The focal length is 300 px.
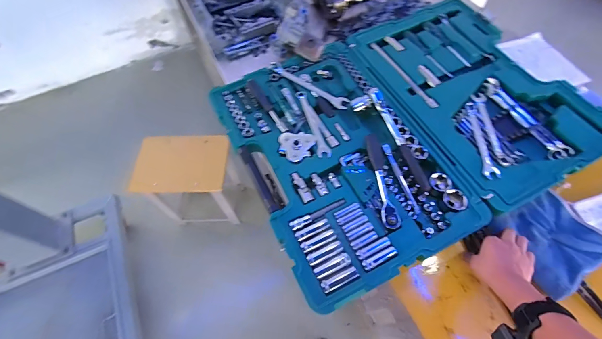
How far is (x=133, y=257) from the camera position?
124.2 cm

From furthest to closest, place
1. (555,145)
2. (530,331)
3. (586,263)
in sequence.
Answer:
(555,145) > (586,263) > (530,331)

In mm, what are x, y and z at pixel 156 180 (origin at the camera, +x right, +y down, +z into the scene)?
(-520, 38, 1084)

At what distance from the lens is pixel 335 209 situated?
56.4 cm

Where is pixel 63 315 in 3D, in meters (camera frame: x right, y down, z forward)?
(-0.924, 0.569, 1.175)

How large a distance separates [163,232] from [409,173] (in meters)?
1.142

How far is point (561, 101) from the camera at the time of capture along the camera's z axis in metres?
0.668

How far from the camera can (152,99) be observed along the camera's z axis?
201.2cm

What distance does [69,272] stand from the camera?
3.980 ft

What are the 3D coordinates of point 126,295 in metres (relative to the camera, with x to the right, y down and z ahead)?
(-0.643, 0.464, 1.108)

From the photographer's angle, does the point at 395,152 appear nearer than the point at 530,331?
No

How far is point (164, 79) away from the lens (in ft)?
6.305

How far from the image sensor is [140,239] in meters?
1.289

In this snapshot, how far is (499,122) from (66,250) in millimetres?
1530

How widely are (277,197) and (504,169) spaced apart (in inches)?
17.80

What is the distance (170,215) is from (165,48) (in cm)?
112.6

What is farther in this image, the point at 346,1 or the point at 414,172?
the point at 346,1

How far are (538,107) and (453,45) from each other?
247mm

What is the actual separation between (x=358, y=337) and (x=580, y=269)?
799mm

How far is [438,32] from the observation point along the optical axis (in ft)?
2.601

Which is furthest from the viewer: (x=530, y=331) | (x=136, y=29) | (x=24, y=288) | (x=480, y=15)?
(x=136, y=29)

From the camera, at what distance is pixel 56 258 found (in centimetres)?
119.5

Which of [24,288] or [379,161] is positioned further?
[24,288]
